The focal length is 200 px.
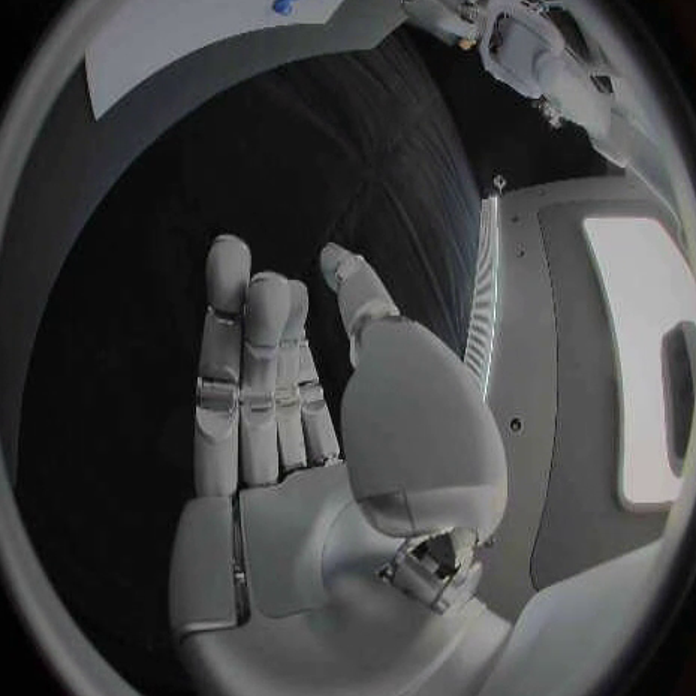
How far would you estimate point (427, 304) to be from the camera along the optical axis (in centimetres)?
104.7

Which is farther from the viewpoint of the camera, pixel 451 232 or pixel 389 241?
pixel 451 232

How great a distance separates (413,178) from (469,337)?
1006 millimetres

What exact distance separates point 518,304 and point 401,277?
1.194 m

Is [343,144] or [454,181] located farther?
[454,181]

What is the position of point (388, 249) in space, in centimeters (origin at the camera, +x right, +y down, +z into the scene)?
(18.2, -35.4, 85.2)

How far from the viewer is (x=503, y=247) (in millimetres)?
1588

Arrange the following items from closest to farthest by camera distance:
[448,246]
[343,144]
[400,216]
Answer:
[343,144] < [400,216] < [448,246]

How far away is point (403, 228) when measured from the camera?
91.9 cm

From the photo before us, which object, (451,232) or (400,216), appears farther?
(451,232)

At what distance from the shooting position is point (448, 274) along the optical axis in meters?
1.227

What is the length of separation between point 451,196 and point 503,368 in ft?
3.730

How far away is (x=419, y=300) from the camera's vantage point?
1.001m

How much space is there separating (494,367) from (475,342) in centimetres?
22.3

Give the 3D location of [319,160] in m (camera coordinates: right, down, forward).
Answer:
(-0.099, -0.544, 0.607)

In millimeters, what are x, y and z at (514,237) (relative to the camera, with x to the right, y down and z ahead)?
(1731, -913, 1558)

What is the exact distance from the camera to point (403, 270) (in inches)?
36.11

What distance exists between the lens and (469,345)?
138.3cm

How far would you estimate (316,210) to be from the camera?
24.31 inches

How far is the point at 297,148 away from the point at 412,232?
0.667 meters

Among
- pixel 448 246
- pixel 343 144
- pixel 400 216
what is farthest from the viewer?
pixel 448 246

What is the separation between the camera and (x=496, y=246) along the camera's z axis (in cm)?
165.3

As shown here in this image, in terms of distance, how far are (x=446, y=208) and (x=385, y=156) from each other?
69.4 centimetres
